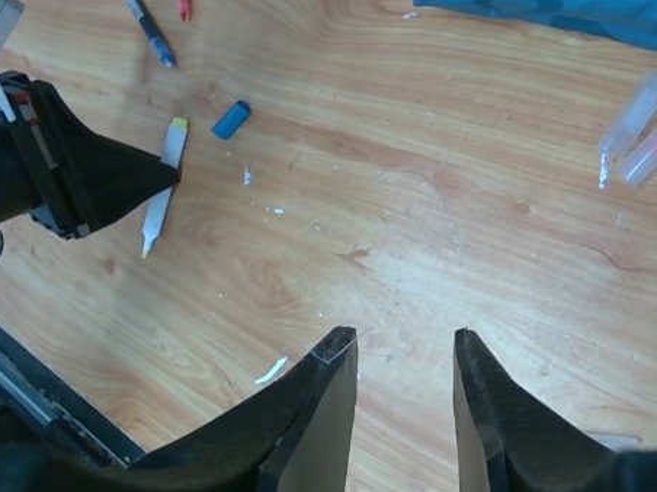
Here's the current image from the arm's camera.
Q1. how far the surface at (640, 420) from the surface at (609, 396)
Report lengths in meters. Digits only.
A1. 0.017

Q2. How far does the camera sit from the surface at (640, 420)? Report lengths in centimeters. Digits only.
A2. 26.5

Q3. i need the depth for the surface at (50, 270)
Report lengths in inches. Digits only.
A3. 24.5

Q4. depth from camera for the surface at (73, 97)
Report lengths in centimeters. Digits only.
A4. 62.4

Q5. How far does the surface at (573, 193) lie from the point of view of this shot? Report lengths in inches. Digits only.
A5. 11.7

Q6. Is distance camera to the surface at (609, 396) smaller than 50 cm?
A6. Yes

